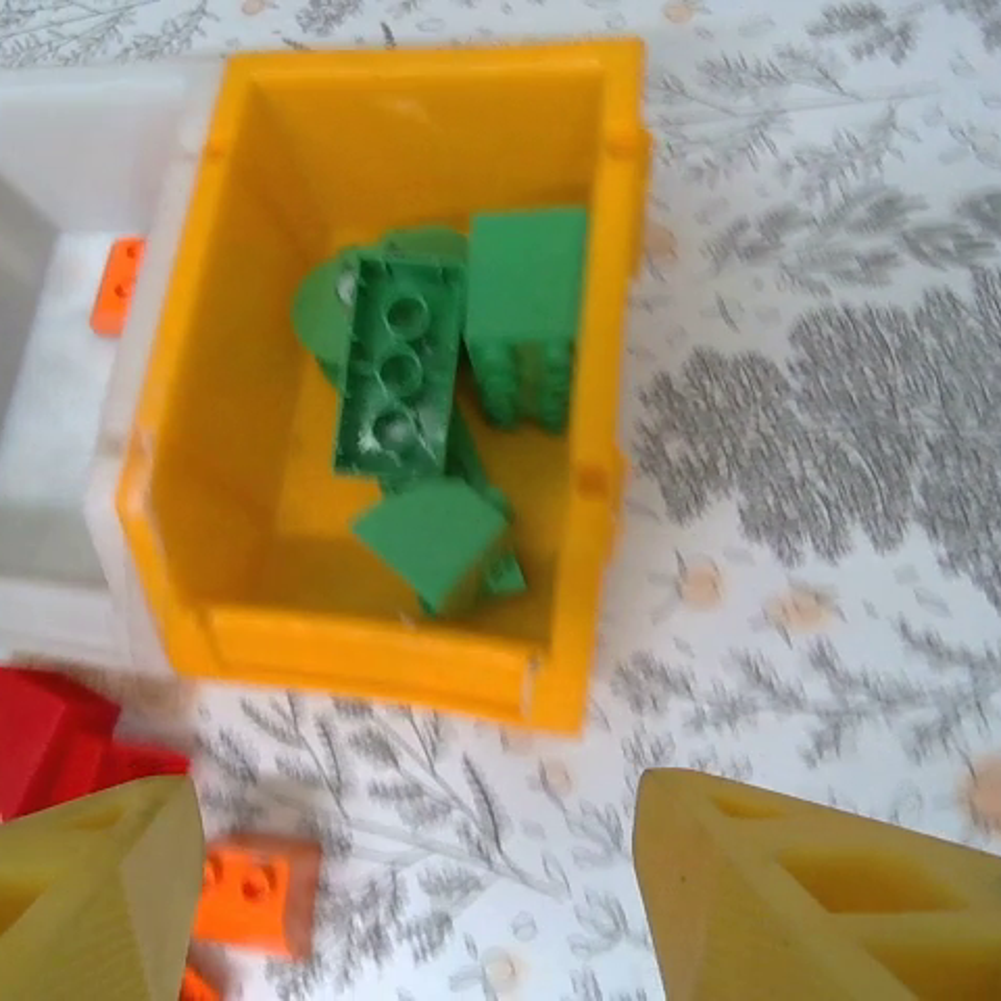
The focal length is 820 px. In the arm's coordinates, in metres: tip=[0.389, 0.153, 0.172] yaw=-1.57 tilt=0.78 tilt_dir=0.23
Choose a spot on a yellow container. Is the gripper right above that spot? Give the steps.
Yellow container: at (334, 147)
Where the gripper would land: (534, 781)
Error right in the picture ≈ -0.044 m
Error up in the picture ≈ 0.190 m
Picture right, in the arm's axes = (cos(yaw), sin(yaw)) = (cos(-1.57), sin(-1.57)) = (0.001, -1.000)
Picture up, in the arm's axes = (-sin(yaw), cos(yaw)) = (1.000, 0.001)
Move = error right · picture right + error up · picture up = -0.044 · (0.001, -1.000) + 0.190 · (1.000, 0.001) = (0.190, 0.044) m
Target = tip + move = (0.389, 0.153) + (0.190, 0.044) = (0.579, 0.197) m
Distance to move = √(0.190² + 0.044²) = 0.195 m
Lined up (within 0.02 m)? 0.195 ≥ 0.02, so no
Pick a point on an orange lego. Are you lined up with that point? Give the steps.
Orange lego: at (113, 290)
Where the gripper would land: (534, 781)
Error right in the picture ≈ -0.138 m
Error up in the picture ≈ 0.171 m
Picture right, in the arm's axes = (cos(yaw), sin(yaw)) = (cos(-1.57), sin(-1.57)) = (0.001, -1.000)
Picture up, in the arm's axes = (-sin(yaw), cos(yaw)) = (1.000, 0.001)
Move = error right · picture right + error up · picture up = -0.138 · (0.001, -1.000) + 0.171 · (1.000, 0.001) = (0.171, 0.138) m
Target = tip + move = (0.389, 0.153) + (0.171, 0.138) = (0.560, 0.291) m
Distance to move = √(0.171² + 0.138²) = 0.220 m
Lined up (within 0.02 m)? 0.220 ≥ 0.02, so no
